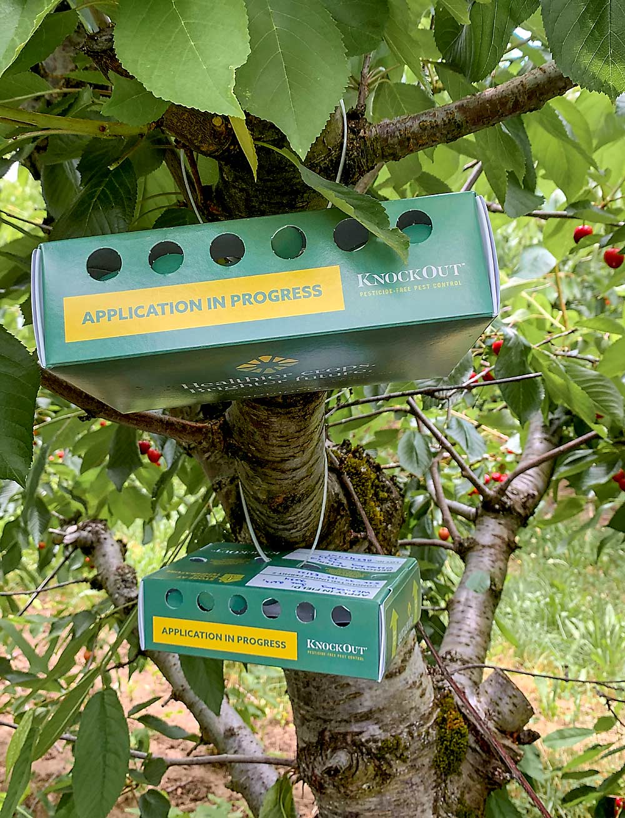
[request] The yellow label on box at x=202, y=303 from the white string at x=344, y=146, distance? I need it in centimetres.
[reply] 14.0 centimetres.
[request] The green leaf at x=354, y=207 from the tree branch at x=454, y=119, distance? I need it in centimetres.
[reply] 13.0 centimetres.
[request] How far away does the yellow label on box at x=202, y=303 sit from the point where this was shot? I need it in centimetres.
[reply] 48.2 centimetres.
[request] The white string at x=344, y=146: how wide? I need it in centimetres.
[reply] 0.2 centimetres.
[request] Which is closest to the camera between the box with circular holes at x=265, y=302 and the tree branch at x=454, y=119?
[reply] The box with circular holes.
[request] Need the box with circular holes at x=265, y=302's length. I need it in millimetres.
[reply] 223 millimetres.
